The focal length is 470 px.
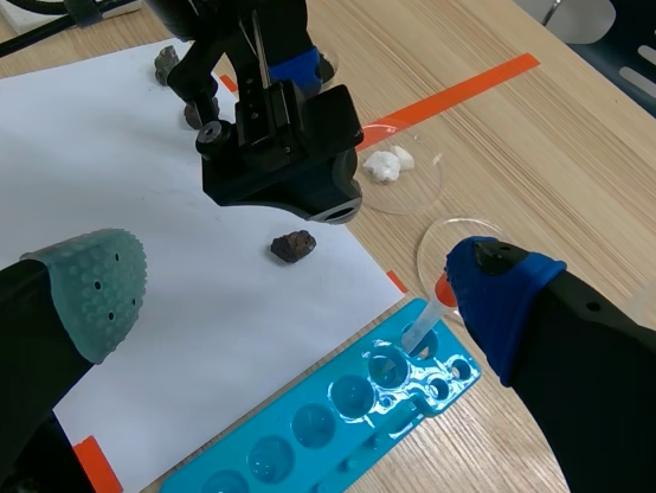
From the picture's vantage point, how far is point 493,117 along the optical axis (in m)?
0.440

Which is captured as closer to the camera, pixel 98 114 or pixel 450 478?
pixel 450 478

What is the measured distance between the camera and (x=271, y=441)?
25.0 cm

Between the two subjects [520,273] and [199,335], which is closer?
[520,273]

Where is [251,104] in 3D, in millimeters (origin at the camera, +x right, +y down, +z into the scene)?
(-28, -53, 173)

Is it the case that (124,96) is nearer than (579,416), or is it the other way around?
(579,416)

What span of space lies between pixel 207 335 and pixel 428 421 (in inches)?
5.76

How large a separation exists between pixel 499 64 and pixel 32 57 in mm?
434

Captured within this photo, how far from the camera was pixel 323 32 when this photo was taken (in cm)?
45.1

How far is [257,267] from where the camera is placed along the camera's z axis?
31.5 centimetres

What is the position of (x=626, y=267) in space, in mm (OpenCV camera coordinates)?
(254, 18, 384)

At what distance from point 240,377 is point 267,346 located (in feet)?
0.080

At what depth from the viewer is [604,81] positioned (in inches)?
20.19

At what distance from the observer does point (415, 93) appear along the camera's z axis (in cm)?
43.5

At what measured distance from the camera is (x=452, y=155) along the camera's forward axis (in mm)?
405

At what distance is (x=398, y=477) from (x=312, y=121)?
209 millimetres

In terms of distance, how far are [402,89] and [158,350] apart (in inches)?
12.31

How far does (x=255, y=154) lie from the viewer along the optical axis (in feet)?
0.544

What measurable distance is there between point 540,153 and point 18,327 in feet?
1.453

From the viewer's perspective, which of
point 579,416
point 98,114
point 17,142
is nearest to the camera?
point 579,416

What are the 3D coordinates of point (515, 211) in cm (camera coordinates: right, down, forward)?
(15.9, -3.0, 38.8)

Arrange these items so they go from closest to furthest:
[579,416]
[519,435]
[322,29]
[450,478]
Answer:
[579,416]
[450,478]
[519,435]
[322,29]

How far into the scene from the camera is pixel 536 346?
0.094 meters
